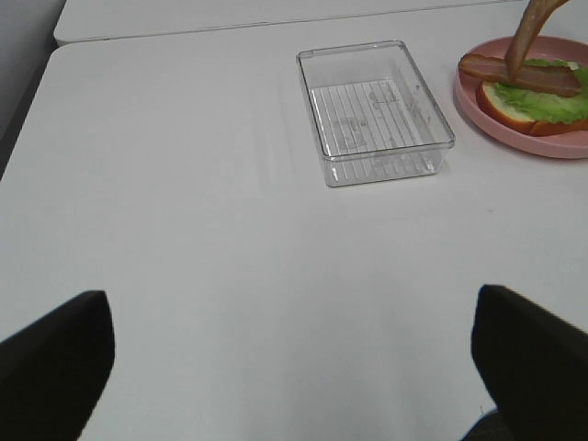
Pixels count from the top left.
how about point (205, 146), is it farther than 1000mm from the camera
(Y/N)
N
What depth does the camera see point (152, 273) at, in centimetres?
About 41.4cm
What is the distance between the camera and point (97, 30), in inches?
About 27.2in
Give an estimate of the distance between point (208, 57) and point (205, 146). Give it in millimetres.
About 182mm
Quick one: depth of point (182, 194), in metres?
About 0.474m
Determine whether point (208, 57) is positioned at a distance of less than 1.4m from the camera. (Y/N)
Y
